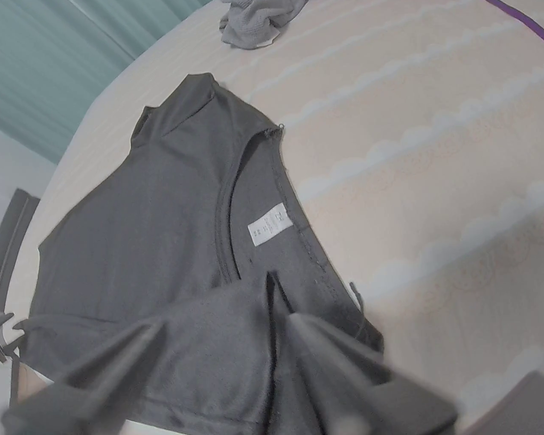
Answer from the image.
The range from the camera to the spot at (162, 201) is 9 inches.
Subtracting the depth of the spot at (86, 149) from that of the spot at (82, 32) gives 13 inches.
The nearer to the camera, of the spot at (269, 84) and the spot at (271, 229), is the spot at (271, 229).
Measured from the camera, the spot at (324, 307) is 5 inches away.
From the spot at (43, 219) to the spot at (86, 149) it is 11 inches.
